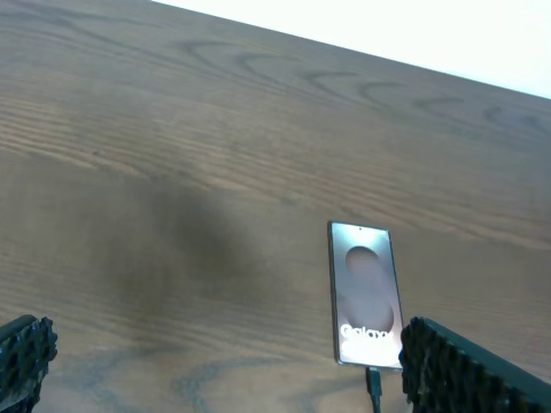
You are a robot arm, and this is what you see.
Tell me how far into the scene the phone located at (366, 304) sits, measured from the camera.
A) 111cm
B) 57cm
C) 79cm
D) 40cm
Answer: D
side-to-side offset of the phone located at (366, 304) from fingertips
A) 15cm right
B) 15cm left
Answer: A
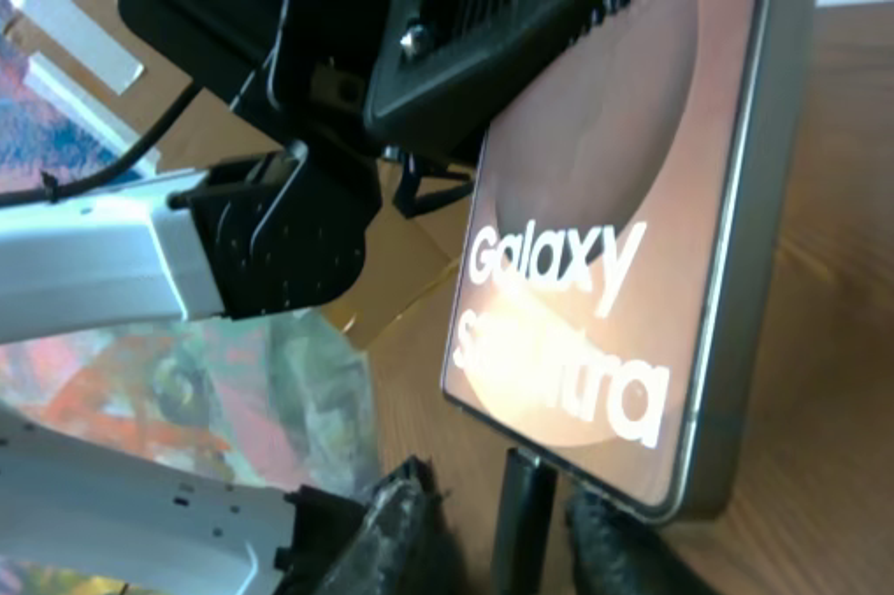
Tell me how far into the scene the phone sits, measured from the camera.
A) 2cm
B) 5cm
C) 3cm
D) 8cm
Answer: D
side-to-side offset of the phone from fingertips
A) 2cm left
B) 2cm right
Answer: B
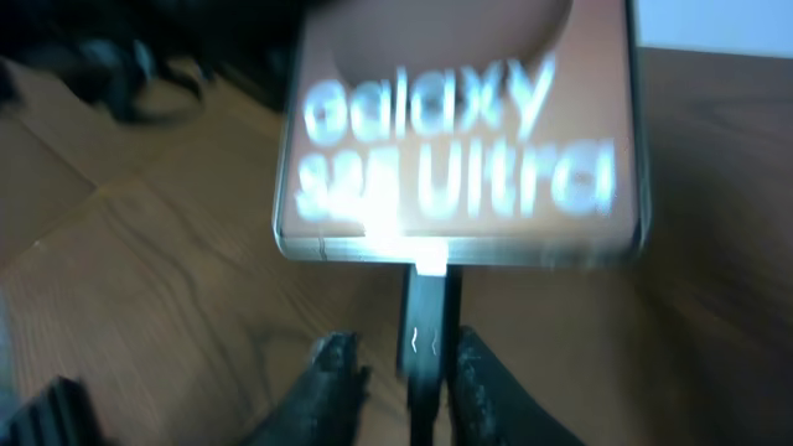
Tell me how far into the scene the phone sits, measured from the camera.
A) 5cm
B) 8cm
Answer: B
